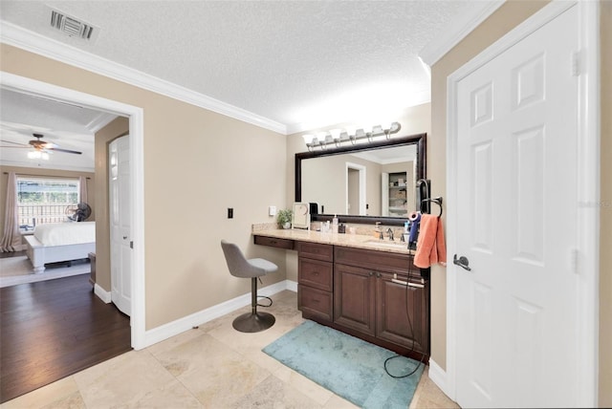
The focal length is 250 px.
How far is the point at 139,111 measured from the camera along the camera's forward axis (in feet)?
7.02

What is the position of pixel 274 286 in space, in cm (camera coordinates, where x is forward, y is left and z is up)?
(346, 44, -115)

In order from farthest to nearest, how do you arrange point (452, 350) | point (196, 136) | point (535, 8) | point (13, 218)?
point (13, 218) → point (196, 136) → point (452, 350) → point (535, 8)

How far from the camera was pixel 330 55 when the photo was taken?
1.85 meters

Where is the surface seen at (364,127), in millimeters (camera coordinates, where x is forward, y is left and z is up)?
(2869, -686, 898)

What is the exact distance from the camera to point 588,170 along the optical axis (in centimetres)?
70

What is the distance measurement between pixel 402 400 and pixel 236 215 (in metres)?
2.33

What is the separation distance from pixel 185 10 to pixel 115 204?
252cm

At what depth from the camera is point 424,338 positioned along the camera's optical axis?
1896 millimetres

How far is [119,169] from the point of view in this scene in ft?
9.46

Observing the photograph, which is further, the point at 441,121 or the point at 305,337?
the point at 305,337

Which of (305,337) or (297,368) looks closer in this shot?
(297,368)

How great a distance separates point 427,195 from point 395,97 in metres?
1.16

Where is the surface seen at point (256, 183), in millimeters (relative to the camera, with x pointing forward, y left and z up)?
(3229, 646, 270)

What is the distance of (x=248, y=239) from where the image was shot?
3150 mm

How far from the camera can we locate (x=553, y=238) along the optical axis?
0.80m

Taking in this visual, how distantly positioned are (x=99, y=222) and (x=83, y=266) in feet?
8.02

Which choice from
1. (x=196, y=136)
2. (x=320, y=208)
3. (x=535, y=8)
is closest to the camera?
(x=535, y=8)

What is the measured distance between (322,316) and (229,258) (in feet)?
3.66

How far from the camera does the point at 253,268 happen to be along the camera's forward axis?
2.42 m

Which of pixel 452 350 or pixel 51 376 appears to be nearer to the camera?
pixel 452 350

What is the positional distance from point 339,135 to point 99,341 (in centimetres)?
322

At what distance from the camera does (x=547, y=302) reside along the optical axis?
2.69ft
